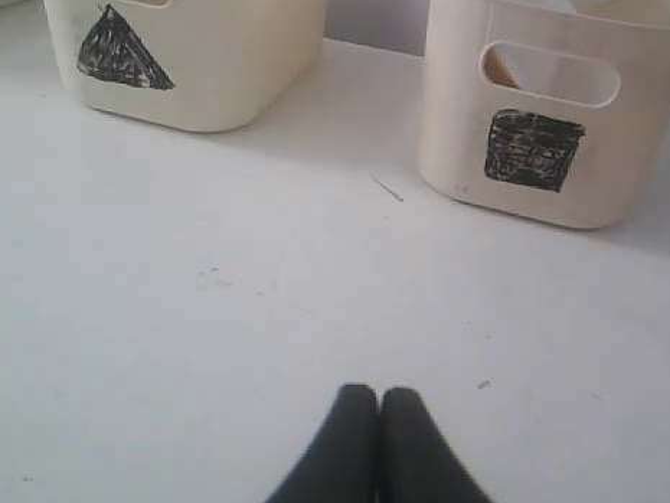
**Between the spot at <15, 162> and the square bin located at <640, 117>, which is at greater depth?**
The spot at <15, 162>, I'd say.

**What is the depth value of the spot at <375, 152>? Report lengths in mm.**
545 mm, roughly.

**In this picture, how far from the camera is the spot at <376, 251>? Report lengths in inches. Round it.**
17 in from the camera.

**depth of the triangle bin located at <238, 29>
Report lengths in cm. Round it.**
I'd say 50 cm.

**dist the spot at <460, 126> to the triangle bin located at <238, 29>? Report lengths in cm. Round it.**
Close to 17 cm.

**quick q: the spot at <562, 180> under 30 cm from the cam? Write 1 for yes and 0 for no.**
0

